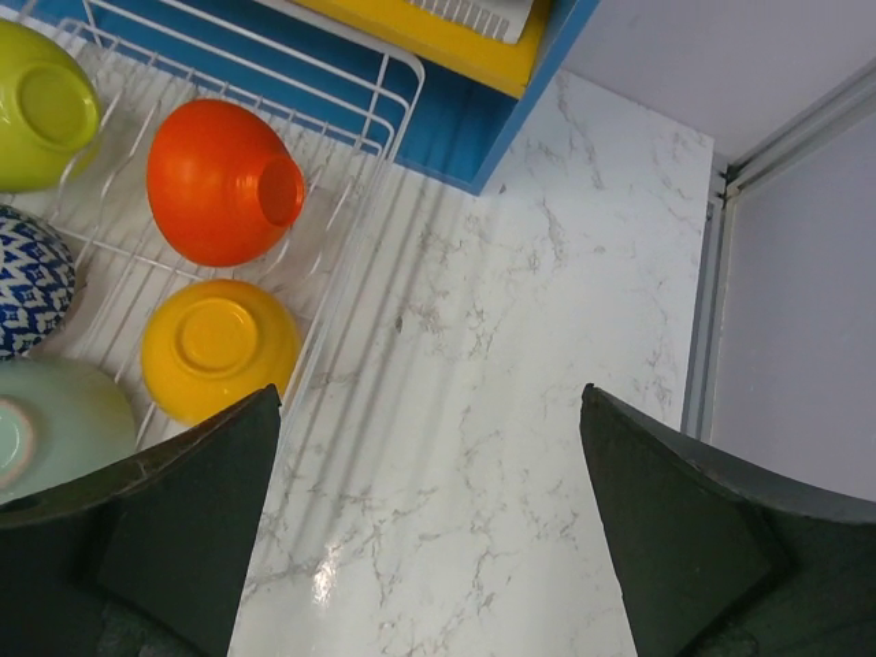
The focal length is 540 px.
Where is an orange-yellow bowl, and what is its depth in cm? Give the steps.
Position in the image: (221, 341)
Opposite edges: (143, 370), (293, 322)
Span in the image = √((293 - 143)² + (370 - 322)²) = 157 px
Actual span ≈ 10.0 cm
Distance = focal length · actual span / span in the image = 540 · 10.0 / 157 = 34.4 cm
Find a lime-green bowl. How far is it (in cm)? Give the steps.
Position in the image: (49, 110)
Opposite edges: (49, 40), (49, 185)
Span in the image = 185 - 40 = 145 px
Actual span ≈ 9.0 cm
Distance = focal length · actual span / span in the image = 540 · 9.0 / 145 = 33.5 cm
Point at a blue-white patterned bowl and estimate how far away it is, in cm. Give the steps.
Position in the image: (37, 274)
Opposite edges: (37, 219), (37, 342)
Span in the image = 342 - 219 = 123 px
Actual span ≈ 8.3 cm
Distance = focal length · actual span / span in the image = 540 · 8.3 / 123 = 36.4 cm
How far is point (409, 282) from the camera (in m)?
0.465
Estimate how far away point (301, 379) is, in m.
0.414
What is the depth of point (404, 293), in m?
0.461
